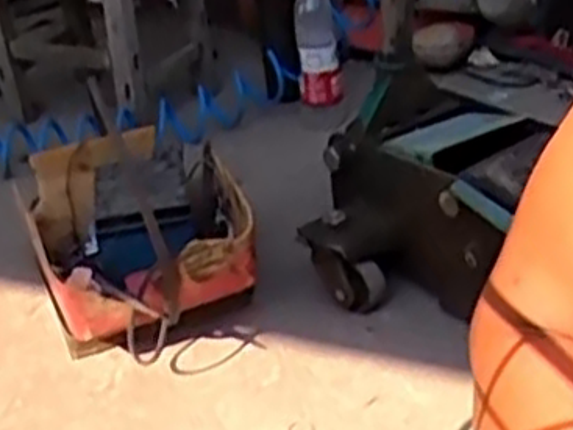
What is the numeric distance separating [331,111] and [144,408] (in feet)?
1.78

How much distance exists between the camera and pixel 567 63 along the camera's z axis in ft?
4.57

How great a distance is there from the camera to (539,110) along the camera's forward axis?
53.37 inches

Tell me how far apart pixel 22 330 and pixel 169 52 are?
1.546 ft

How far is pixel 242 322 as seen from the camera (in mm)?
1000

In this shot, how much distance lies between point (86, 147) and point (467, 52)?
632 millimetres

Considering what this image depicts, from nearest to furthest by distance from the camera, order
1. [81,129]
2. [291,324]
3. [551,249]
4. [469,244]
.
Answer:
[551,249] < [469,244] < [291,324] < [81,129]

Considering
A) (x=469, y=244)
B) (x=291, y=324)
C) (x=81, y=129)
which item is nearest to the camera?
(x=469, y=244)

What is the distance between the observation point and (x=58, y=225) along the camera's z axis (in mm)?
1083

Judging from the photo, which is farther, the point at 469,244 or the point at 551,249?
the point at 469,244

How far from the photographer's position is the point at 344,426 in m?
0.86

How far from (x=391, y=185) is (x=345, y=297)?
118 millimetres

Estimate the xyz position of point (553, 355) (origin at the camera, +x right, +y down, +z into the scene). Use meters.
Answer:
(0.101, 0.053, 0.376)

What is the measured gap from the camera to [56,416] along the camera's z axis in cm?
92.2

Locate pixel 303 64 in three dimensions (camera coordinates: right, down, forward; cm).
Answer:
(2.2, -19.1, 127.0)

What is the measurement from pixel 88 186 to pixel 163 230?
185 millimetres

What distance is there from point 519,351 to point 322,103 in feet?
3.11

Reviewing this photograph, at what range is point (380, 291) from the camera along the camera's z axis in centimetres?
99.8

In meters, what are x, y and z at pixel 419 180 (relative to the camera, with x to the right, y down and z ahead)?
(0.128, -0.033, 0.954)

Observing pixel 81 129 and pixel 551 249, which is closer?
pixel 551 249

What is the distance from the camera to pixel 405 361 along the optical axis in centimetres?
92.4

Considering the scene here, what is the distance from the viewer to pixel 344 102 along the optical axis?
132.2cm

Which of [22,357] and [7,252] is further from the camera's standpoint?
[7,252]
